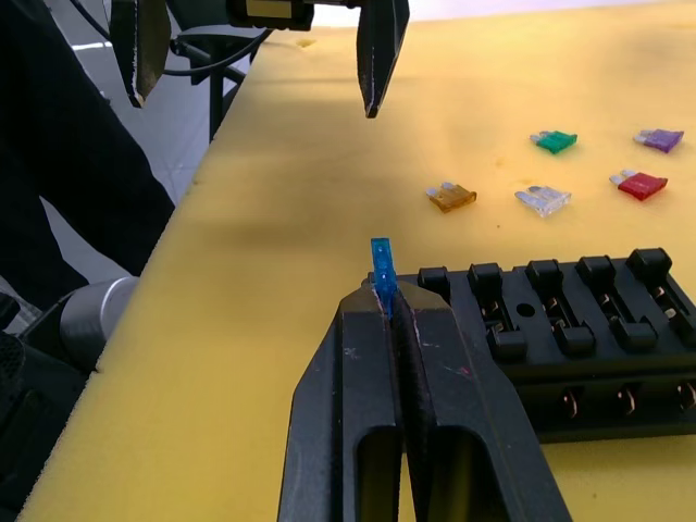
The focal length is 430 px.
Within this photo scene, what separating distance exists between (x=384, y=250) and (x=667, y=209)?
0.161 metres

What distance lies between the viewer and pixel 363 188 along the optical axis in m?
0.215

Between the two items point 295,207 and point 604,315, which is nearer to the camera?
point 604,315

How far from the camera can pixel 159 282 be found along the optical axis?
0.176 m

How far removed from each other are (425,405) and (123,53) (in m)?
0.137

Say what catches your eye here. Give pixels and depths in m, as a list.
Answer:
- blue blade fuse (381, 264): 0.103 m

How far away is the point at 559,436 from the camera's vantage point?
4.54 inches

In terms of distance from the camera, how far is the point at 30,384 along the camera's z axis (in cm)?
26.0

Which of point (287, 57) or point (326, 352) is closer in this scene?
point (326, 352)

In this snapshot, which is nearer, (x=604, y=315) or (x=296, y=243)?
(x=604, y=315)

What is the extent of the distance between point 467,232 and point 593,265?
0.072 metres

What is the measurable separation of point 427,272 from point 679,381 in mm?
71

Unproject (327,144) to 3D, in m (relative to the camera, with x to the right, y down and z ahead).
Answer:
(-0.012, -0.066, 0.248)

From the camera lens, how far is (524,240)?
0.600ft

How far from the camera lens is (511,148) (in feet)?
0.776

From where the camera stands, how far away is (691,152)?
222 millimetres

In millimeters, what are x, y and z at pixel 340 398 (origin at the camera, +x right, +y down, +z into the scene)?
(-1, 21, 62)

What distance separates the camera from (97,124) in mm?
824
